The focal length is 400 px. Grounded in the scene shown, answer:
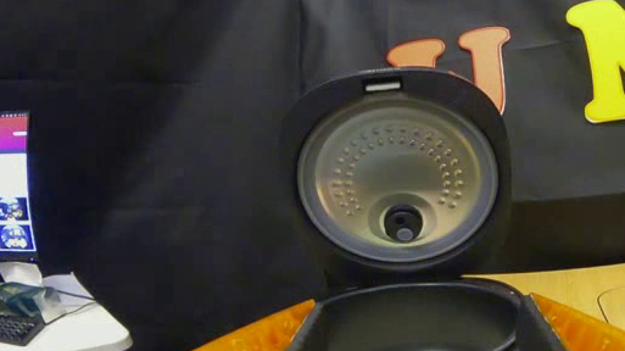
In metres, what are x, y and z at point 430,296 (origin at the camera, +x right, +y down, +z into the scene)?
(0.113, 0.143, 0.364)

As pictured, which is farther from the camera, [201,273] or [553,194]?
[201,273]

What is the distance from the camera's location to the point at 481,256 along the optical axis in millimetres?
357

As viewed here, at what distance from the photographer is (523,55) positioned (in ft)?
2.184

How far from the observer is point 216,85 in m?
0.937

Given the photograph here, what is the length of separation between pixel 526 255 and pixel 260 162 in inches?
26.84

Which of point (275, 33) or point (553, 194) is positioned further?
point (275, 33)

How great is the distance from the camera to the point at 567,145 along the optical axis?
24.20 inches

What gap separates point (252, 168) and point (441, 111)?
738 mm

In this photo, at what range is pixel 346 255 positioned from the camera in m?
0.377

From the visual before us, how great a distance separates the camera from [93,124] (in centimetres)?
77.9

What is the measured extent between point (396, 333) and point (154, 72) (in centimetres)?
80.9

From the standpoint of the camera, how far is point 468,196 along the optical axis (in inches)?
13.07

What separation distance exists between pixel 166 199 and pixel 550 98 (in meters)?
0.880

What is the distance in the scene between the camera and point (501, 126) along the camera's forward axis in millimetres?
285

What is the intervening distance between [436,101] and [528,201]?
20.24 inches

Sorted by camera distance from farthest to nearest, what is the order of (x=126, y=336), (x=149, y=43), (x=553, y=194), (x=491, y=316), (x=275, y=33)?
(x=275, y=33), (x=149, y=43), (x=553, y=194), (x=126, y=336), (x=491, y=316)

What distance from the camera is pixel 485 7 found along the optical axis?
28.30 inches

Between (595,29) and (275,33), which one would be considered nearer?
(595,29)

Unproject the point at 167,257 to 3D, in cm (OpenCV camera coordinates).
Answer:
(-36.0, 22.4, 87.7)

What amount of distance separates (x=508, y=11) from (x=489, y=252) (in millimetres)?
635

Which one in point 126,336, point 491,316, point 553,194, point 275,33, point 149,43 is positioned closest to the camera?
point 491,316

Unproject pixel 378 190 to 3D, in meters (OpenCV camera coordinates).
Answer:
(0.062, 0.017, 0.361)
